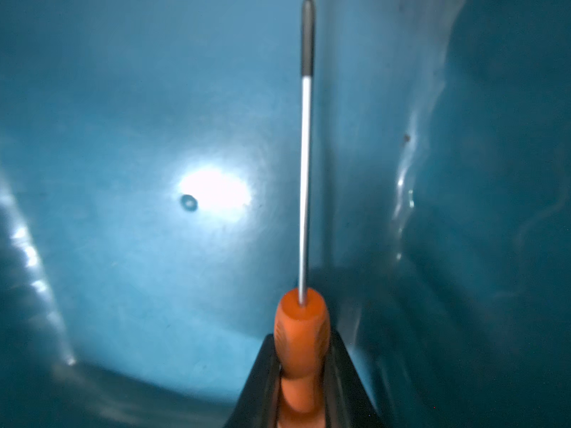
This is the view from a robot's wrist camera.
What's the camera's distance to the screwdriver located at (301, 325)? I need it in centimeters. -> 7 centimeters
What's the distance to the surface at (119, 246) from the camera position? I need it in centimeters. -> 9 centimeters
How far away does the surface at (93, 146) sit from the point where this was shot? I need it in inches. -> 3 inches
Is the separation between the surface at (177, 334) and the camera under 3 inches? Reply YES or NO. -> NO
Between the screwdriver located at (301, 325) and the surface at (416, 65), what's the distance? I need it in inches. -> 3 inches
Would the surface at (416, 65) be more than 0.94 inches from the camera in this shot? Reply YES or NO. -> YES
